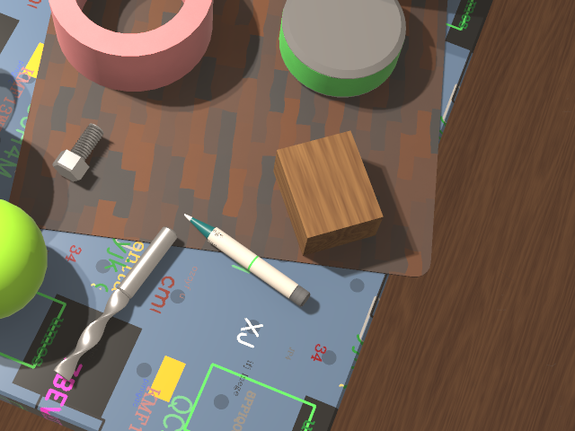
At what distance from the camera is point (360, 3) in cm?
74.1

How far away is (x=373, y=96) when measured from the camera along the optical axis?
29.72 inches

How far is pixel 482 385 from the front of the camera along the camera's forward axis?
4.322ft

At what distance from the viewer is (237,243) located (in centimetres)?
69.7

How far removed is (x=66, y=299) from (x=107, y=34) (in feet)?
0.566

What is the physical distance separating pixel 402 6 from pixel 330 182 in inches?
6.64

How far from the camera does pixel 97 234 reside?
70.2cm

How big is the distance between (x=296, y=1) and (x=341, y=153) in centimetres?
11.6

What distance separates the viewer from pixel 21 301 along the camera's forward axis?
0.643m

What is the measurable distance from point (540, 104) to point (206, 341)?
2.974 ft

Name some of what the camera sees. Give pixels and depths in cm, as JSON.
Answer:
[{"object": "pen", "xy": [252, 262], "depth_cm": 69.2}, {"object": "block", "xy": [327, 192], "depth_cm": 68.9}]

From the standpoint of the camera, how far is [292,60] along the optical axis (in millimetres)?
736

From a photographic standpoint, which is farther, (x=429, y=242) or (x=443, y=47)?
(x=443, y=47)

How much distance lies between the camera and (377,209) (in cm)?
68.7

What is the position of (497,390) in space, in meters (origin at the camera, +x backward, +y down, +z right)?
(-1.317, 0.212, 0.254)

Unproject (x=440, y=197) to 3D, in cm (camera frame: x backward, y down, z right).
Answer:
(-140.5, -2.4, 19.8)

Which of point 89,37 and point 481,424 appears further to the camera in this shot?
point 481,424

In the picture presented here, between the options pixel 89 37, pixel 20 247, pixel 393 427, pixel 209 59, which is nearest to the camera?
pixel 20 247
